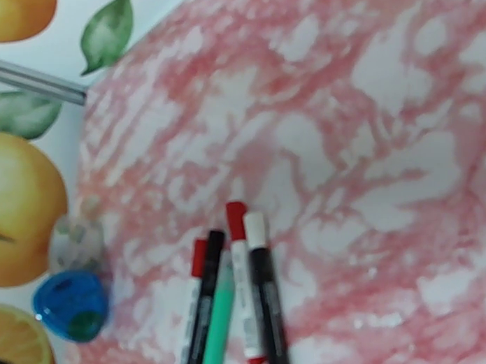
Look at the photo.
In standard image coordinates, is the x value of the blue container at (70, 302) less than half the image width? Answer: Yes
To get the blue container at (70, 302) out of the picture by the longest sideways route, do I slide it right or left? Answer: Right
